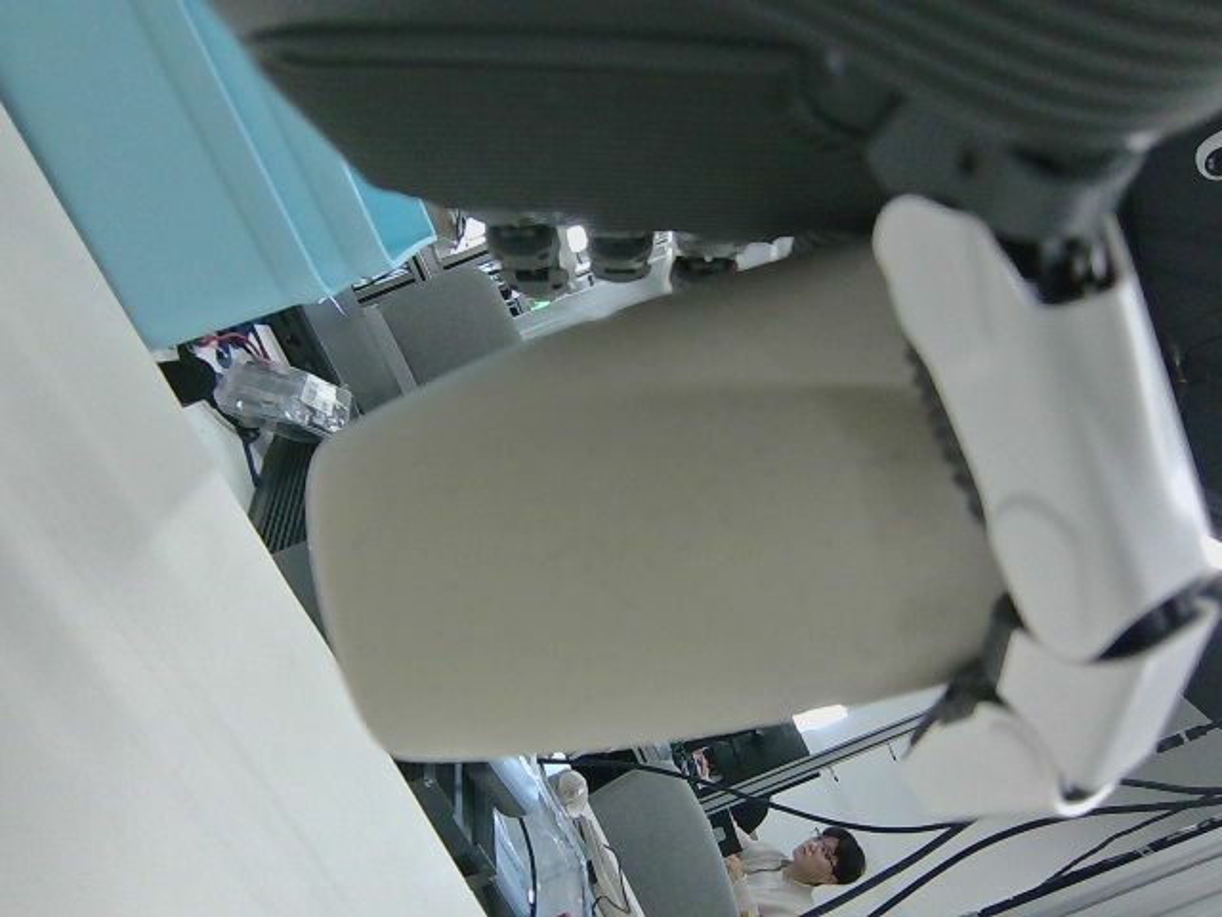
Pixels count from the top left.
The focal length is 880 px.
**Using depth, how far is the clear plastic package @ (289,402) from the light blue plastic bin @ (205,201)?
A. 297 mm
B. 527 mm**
A

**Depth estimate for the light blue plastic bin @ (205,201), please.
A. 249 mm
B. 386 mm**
B

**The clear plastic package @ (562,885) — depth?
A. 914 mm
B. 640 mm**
A

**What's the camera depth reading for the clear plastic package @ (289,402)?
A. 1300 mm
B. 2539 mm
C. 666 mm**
C

